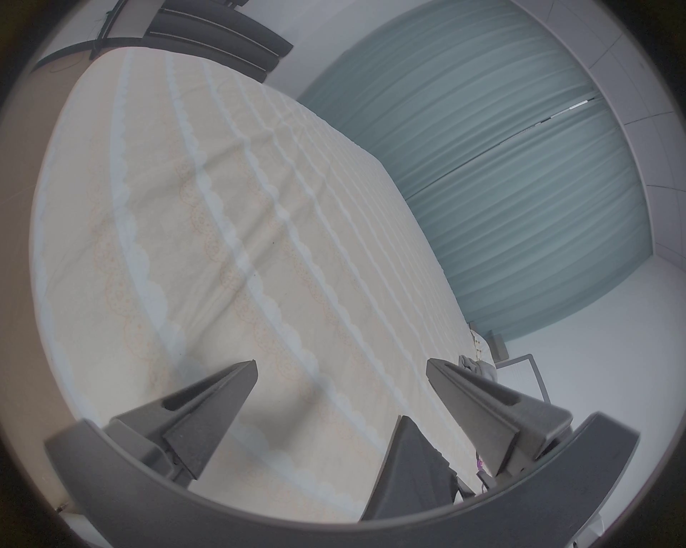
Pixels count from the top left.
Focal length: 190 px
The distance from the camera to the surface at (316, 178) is 30.0 centimeters.
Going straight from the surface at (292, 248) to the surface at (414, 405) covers 29.4 centimeters.
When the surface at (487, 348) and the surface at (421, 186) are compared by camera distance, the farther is the surface at (421, 186).
